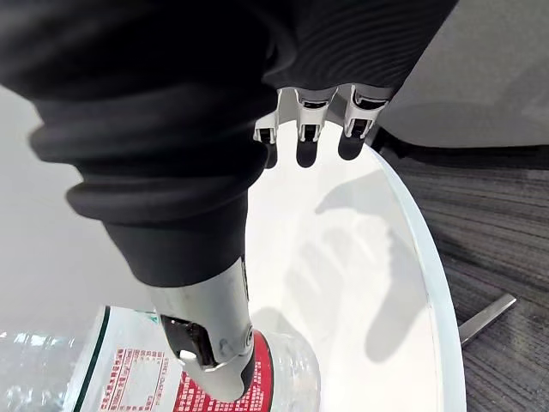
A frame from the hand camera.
What depth does the camera see the spot at pixel x=494, y=233 at? (Unit: millimetres) No need to be exact. ~573 millimetres
The spot at pixel x=65, y=168 — depth? (Unit: millimetres) No need to be exact. ~578 millimetres
How far from the camera would you say the spot at pixel x=23, y=21 is? (Unit: millimetres) No need to be exact. ~34 millimetres
Straight-line distance, the spot at pixel x=66, y=172 to the spot at pixel x=494, y=233? (Unit: millimetres) No need to be exact. ~965 millimetres
Would you say the spot at pixel x=503, y=193 is behind the spot at pixel x=265, y=72, depth-wise, from the camera's view? Write 1 for yes and 0 for no. 1
distance from camera to the spot at pixel x=66, y=172? (Unit: millimetres) No need to be exact. ~579 millimetres
If I drew a straight line from the spot at pixel x=65, y=168 to the spot at pixel x=265, y=72, how long would it be? (Unit: millimetres) No need to be exact. ~689 millimetres
